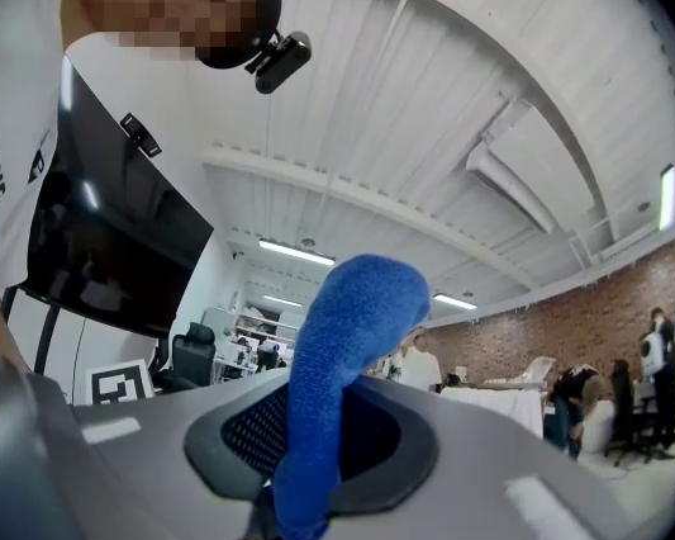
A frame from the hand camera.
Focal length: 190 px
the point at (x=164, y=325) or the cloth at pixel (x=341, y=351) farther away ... point at (x=164, y=325)
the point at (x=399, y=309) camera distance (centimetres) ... 9.1
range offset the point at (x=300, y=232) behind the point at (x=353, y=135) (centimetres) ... 144.2
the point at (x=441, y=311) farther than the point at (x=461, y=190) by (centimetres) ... 290.1
